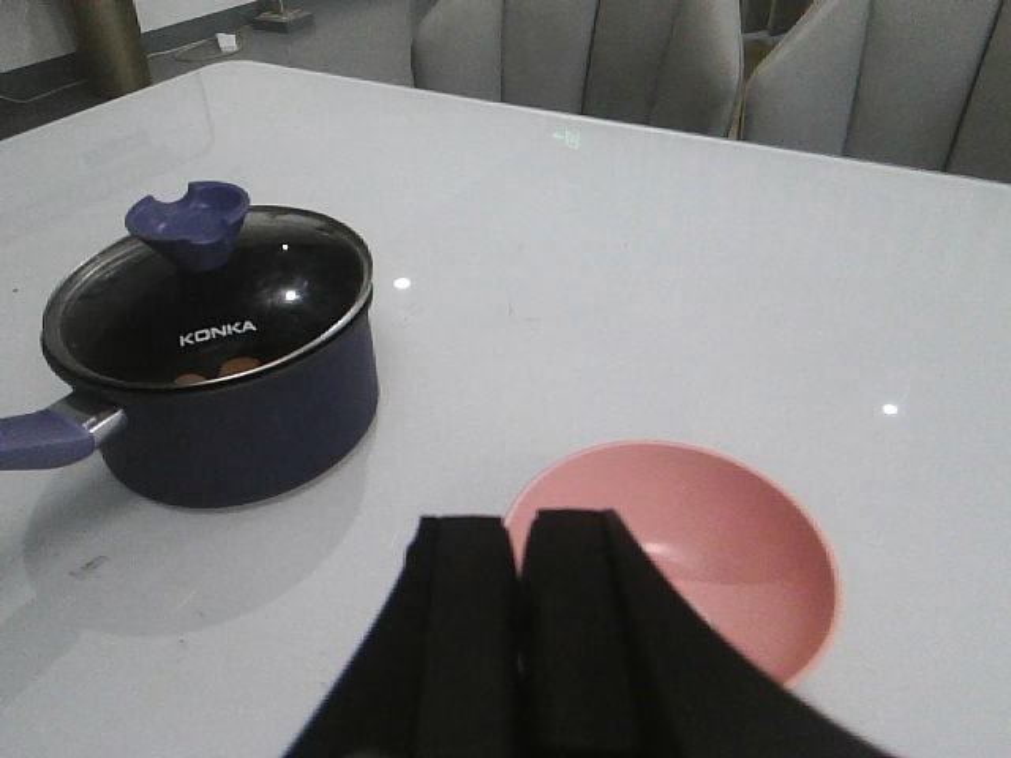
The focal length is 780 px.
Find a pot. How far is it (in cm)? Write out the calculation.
Pixel: (209, 340)
Opposite edges: (169, 503), (235, 186)
Span in the image = √((235 - 169)² + (503 - 186)²) = 324 px
True span ≈ 17.0 cm
Distance from the camera = focal length · true span / span in the image = 780 · 17.0 / 324 = 40.9 cm
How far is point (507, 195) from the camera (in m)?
0.731
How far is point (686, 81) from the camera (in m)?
1.028
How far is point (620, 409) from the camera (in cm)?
48.1
